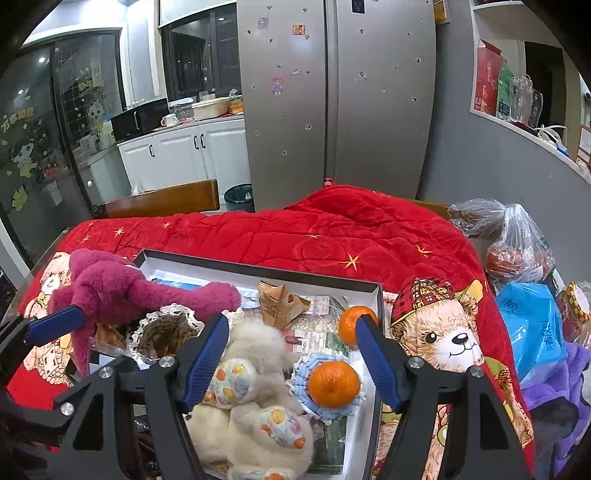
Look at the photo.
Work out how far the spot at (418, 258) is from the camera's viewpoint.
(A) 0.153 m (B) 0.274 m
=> B
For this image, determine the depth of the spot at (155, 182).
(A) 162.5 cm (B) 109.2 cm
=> A
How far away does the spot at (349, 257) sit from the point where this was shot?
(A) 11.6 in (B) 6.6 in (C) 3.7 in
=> A
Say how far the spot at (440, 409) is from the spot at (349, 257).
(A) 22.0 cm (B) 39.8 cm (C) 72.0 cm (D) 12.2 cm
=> A
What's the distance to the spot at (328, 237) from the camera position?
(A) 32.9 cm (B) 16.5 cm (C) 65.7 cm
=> A
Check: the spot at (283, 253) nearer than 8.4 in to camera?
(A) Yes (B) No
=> B
